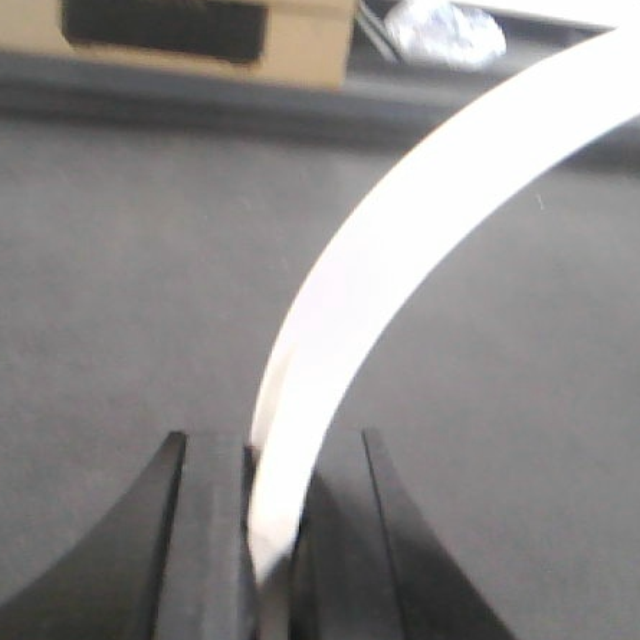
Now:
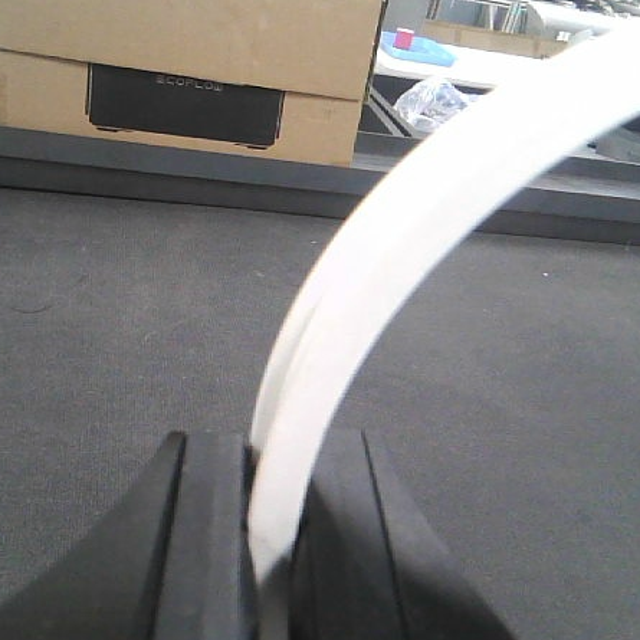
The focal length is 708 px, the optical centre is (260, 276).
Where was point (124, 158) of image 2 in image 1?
[104, 80]
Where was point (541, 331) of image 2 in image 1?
[535, 260]
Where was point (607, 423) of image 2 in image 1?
[600, 353]
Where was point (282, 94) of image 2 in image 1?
[271, 10]
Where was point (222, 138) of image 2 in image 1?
[207, 58]
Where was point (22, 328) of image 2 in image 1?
[1, 260]
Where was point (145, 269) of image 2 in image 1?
[129, 198]
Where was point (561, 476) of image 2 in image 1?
[554, 407]
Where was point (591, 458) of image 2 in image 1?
[584, 388]
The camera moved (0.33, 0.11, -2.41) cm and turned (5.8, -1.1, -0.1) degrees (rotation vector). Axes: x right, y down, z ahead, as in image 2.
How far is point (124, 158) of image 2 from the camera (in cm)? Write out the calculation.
Same point in image 1: (104, 80)
Lens distortion: small
Without the rotation = (104, 80) rotated by (-5.8, 1.1, 0.1) degrees = (122, 156)
Disparity in x = 122 - 124 = -2 px, too small to triangulate
Depth by eye ≈ 87.9 cm
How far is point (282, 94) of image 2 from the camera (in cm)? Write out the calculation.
Same point in image 1: (271, 10)
Lens distortion: small
Without the rotation = (271, 10) rotated by (-5.8, 1.1, 0.1) degrees = (284, 89)
Disparity in y = 89 - 94 = -5 px, too small to triangulate
Depth by eye ≈ 90.2 cm
